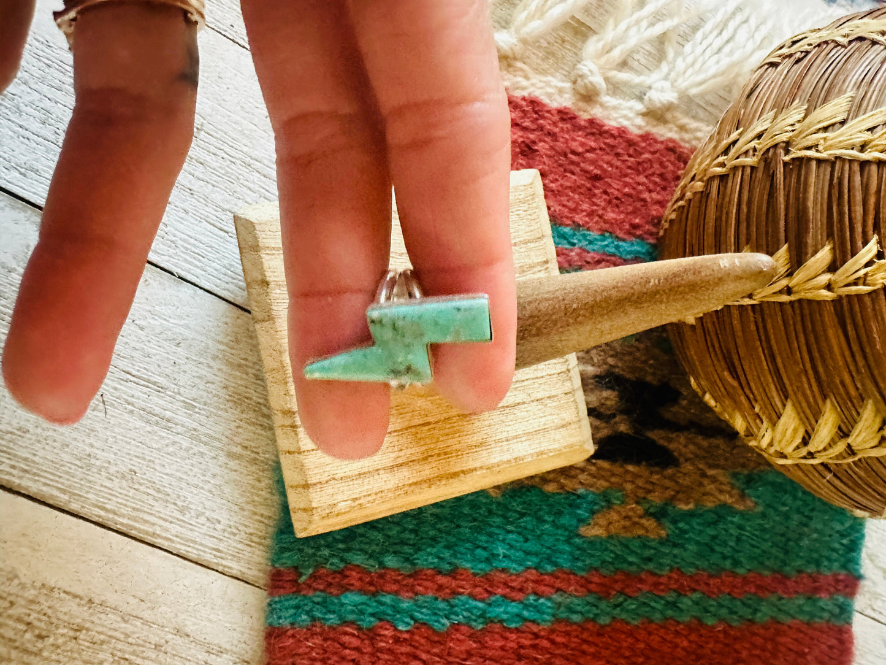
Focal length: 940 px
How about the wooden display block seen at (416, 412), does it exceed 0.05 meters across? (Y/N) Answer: Y.
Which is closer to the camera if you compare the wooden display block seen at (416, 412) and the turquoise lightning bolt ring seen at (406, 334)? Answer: I'd say the turquoise lightning bolt ring.
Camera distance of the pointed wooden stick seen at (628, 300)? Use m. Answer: 0.17 meters from the camera.
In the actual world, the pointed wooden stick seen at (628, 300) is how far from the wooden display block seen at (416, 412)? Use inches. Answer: About 2 inches, straight-line.
